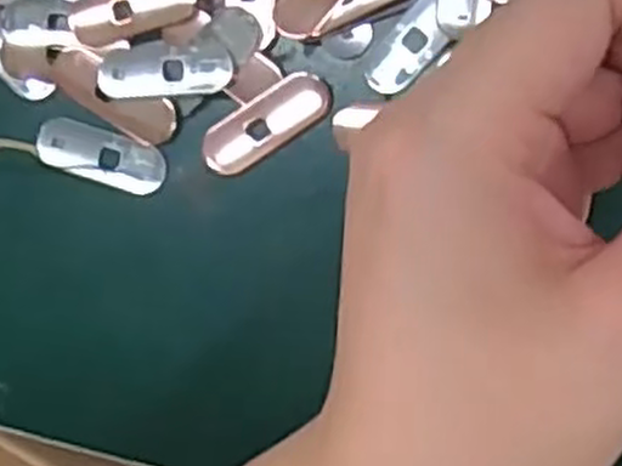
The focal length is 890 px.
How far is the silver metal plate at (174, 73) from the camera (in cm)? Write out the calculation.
Opposite edges: (96, 74), (235, 66)
Physical size: about 5.0 cm
Size in the image = sqrt((235 - 96)^2 + (74 - 66)^2) = 139 px
Distance from the camera = focal length * physical size / size in the image = 890 * 5.0 / 139 = 32.0 cm
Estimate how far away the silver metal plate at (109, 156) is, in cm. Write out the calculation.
Opposite edges: (37, 134), (166, 177)
Physical size: about 5.0 cm
Size in the image = sqrt((166 - 37)^2 + (177 - 134)^2) = 136 px
Distance from the camera = focal length * physical size / size in the image = 890 * 5.0 / 136 = 32.7 cm
